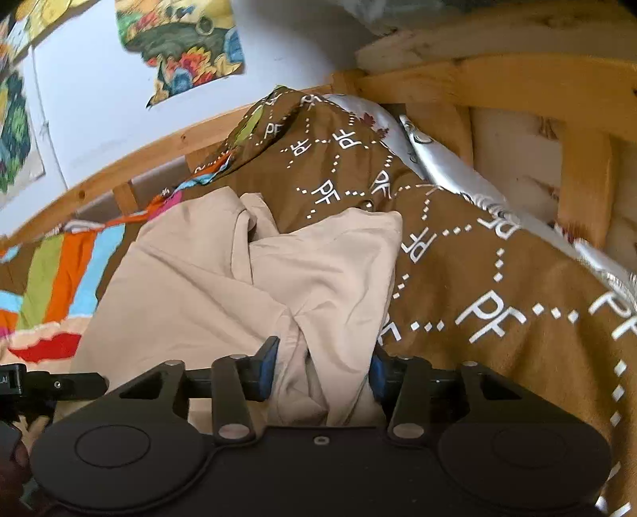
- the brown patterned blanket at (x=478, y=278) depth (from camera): 0.154 meters.
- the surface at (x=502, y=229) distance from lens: 0.169 meters.
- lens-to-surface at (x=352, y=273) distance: 0.169 meters.
